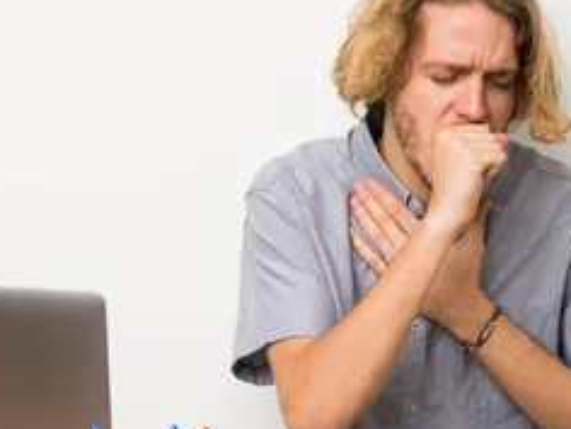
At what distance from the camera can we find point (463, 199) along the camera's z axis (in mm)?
2026

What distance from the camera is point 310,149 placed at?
2329mm

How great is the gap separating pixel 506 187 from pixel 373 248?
0.77 feet

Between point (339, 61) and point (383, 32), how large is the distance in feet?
0.39

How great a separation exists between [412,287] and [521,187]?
1.34 ft

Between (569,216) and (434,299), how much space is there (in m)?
0.28

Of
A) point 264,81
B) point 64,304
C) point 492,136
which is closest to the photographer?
point 64,304

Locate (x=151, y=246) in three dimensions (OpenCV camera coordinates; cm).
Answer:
(-22, 5, 263)

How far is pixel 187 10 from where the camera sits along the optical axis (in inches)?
103

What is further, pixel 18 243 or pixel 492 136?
pixel 18 243

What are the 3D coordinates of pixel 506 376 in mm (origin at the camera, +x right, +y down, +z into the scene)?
(290, 213, 2144)

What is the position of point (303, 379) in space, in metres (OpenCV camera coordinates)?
(0.02, 0.21, 2.03)

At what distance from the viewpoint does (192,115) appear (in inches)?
103

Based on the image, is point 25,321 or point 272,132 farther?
point 272,132

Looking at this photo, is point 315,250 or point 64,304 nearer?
point 64,304

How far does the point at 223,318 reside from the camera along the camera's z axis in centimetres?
265

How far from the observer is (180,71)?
261cm

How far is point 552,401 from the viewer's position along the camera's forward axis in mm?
2129

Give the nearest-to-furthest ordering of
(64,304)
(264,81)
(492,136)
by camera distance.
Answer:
(64,304) → (492,136) → (264,81)

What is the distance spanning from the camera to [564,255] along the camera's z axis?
2.31 m

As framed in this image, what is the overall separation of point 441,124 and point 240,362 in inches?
16.5

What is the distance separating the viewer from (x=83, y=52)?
262 centimetres

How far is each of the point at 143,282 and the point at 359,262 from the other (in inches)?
19.4
